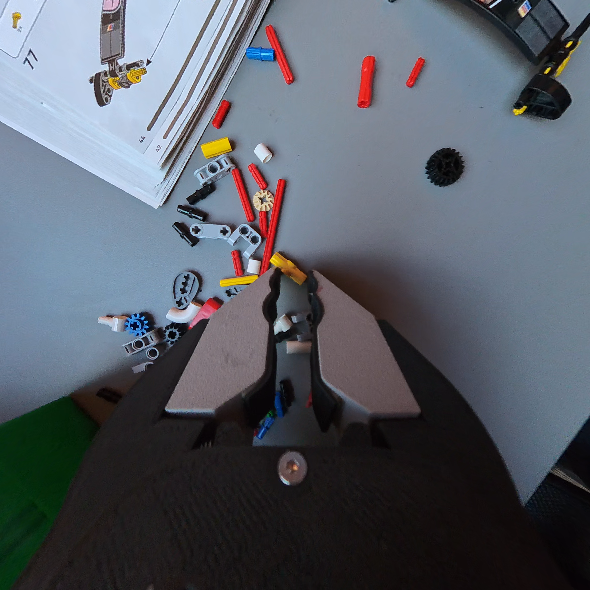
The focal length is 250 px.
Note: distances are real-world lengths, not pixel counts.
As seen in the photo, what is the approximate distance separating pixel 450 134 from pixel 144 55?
0.593 ft

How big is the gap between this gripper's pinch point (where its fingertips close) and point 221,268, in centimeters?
4.5

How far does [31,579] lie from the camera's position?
1.57 inches

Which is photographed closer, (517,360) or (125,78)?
(125,78)

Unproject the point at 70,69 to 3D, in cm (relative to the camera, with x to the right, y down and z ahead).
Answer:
(-12.4, -12.4, 13.6)

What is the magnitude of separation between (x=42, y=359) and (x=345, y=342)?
0.187m

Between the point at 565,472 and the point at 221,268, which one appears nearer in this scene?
the point at 221,268

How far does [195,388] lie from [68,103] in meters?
0.180

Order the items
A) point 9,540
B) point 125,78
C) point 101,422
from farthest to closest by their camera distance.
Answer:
1. point 101,422
2. point 125,78
3. point 9,540

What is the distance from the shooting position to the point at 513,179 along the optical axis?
15.4 cm

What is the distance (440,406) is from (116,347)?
0.571ft

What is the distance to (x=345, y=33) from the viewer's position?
144 mm

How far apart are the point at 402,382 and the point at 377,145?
14.1 centimetres

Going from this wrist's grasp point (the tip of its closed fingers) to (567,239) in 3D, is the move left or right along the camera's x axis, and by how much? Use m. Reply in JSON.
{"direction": "right", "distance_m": 0.174}

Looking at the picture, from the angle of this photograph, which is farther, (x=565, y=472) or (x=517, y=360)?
(x=565, y=472)

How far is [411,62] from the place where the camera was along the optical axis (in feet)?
0.481

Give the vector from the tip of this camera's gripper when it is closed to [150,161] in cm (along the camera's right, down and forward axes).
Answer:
(-8.1, -6.0, -1.2)

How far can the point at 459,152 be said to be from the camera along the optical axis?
146mm

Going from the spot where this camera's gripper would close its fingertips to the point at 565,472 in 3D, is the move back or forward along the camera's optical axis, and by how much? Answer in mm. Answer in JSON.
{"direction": "forward", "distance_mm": 35}

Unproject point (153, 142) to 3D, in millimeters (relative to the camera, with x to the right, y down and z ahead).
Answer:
(-79, -86, 139)

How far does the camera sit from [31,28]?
0.134 meters

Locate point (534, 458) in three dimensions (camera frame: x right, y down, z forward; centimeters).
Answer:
(16.5, 11.3, 17.1)

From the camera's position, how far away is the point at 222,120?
144 millimetres

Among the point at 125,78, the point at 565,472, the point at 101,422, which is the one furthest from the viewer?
the point at 565,472

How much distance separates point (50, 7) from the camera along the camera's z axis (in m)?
0.133

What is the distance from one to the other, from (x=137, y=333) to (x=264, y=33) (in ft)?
0.625

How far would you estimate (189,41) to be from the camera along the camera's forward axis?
13.3cm
